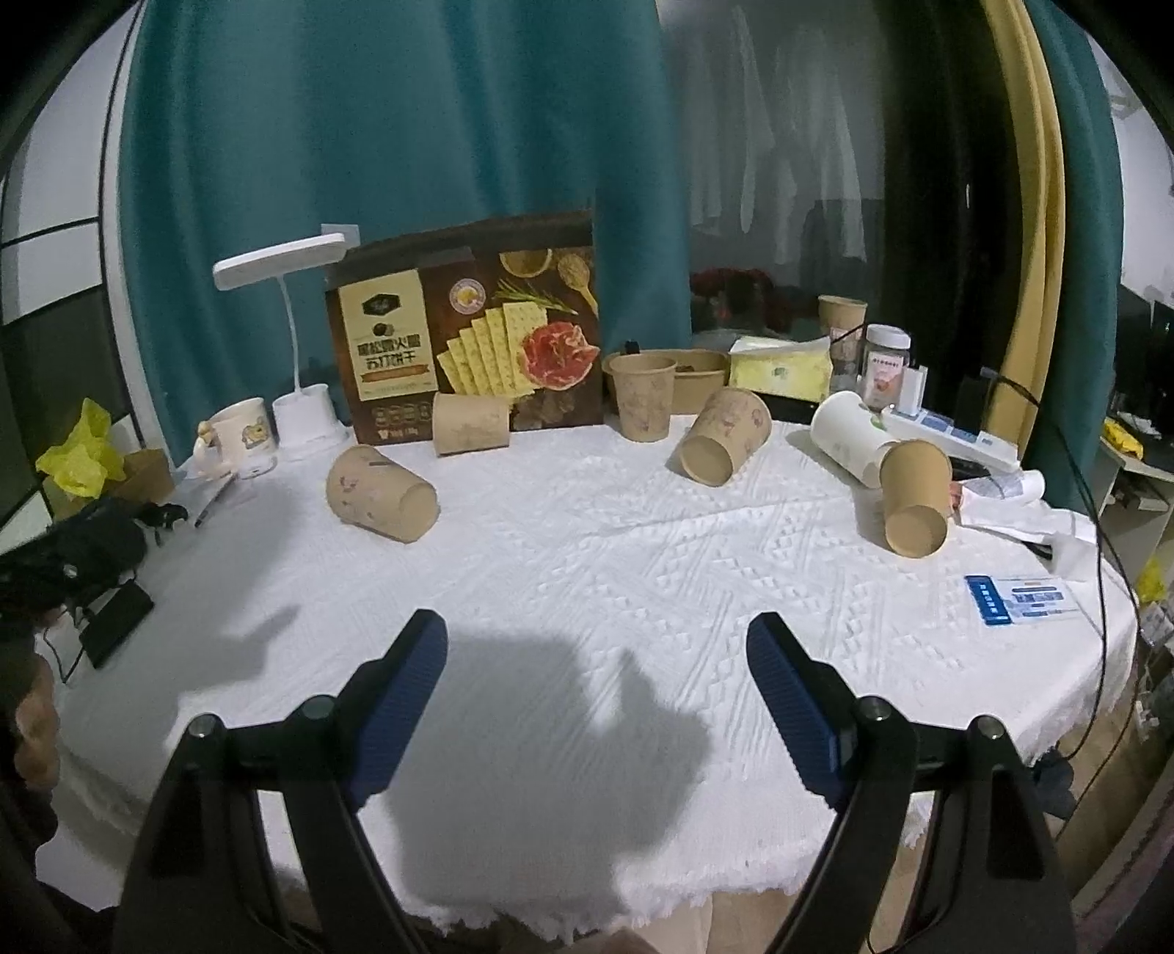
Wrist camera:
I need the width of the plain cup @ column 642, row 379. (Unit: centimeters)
The real-world width of the plain cup @ column 642, row 379 is close to 5.9 cm.
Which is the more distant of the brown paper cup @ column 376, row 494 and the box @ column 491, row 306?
Out of the brown paper cup @ column 376, row 494 and the box @ column 491, row 306, the one further from the camera is the box.
